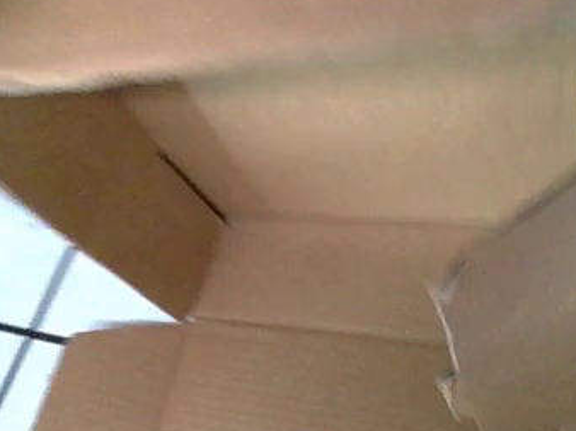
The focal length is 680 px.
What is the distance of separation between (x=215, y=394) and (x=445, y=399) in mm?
87

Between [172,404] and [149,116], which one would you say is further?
[172,404]

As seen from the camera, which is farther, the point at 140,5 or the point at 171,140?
the point at 171,140

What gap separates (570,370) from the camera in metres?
0.18

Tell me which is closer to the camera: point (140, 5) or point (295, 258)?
point (140, 5)

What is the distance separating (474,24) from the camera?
11.0cm

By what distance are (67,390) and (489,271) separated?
22.2cm

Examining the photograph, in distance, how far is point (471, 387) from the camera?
0.489ft

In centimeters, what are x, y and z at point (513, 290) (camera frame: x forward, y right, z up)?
(11.8, 3.9, -1.3)

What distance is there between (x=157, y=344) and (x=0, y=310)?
93 millimetres

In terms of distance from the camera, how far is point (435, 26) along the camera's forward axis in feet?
0.37

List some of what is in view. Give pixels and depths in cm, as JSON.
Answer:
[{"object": "box floor", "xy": [345, 416], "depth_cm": 23.8}]

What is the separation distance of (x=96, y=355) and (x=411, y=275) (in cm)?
13.7

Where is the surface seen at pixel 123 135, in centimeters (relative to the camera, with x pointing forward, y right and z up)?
(22.9, -5.6, 2.7)

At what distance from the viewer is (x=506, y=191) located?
23.6 cm

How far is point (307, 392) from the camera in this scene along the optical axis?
247 mm

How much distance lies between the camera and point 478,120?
0.20m

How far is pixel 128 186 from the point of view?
23.5 centimetres
